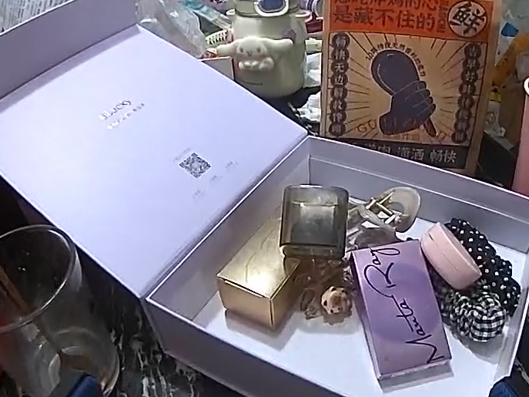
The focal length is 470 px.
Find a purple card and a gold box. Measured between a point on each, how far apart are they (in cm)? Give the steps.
Purple card: at (402, 321), depth ≈ 30.1 cm
Gold box: at (256, 283), depth ≈ 31.7 cm
Difference across the image ≈ 9.9 cm
Depth difference = 31.7 - 30.1 = 1.6 cm
Straight-line distance = √(difference across the image² + depth difference²) = √(9.9² + 1.6²) = 10.0 cm
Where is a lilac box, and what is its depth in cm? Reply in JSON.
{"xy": [141, 150], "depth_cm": 34.9}
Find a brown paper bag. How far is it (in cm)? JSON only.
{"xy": [410, 15], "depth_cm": 34.5}
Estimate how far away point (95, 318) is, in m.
0.274
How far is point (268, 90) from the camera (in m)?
0.583
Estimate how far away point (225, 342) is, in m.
0.265
